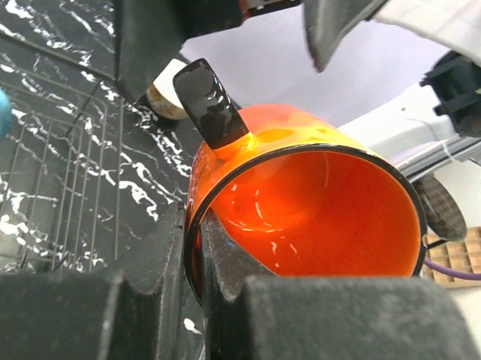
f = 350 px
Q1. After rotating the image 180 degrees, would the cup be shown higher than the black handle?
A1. yes

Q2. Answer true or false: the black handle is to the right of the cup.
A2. false

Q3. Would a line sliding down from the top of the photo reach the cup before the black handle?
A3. no

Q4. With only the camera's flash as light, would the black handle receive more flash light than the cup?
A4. yes

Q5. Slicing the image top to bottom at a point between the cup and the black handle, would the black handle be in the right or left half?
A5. left

